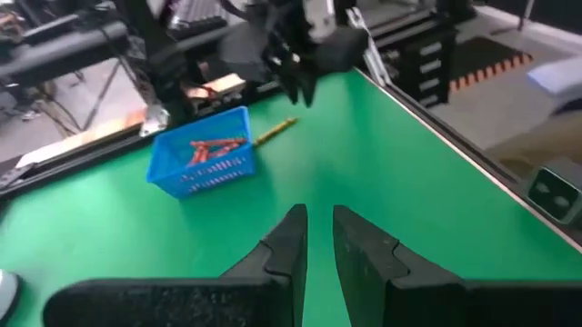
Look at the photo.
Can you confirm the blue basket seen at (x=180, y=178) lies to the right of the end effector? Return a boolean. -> false
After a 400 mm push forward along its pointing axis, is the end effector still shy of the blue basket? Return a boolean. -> false
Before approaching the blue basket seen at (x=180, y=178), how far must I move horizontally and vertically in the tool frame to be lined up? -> 166 mm left, then 98 mm down
